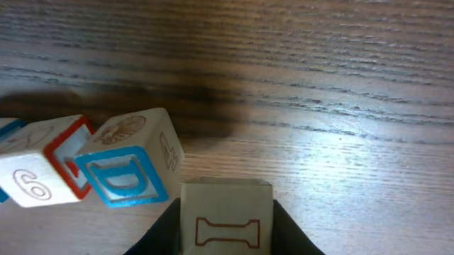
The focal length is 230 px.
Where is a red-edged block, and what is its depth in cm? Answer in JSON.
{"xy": [42, 176], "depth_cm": 9.0}
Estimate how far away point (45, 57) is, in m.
0.096
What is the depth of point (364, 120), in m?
0.104
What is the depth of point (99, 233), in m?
0.161
